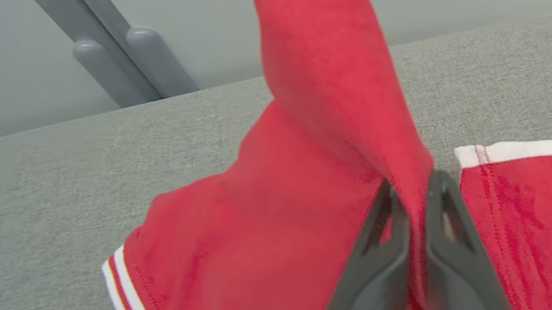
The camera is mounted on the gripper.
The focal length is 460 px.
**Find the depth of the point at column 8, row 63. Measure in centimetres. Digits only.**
67.7

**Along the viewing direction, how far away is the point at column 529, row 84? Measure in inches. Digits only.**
11.4

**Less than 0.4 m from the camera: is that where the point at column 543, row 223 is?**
Yes.

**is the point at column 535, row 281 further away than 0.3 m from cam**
No.

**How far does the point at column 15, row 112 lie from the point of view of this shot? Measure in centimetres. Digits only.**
75.4

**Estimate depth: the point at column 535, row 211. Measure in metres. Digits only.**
0.201

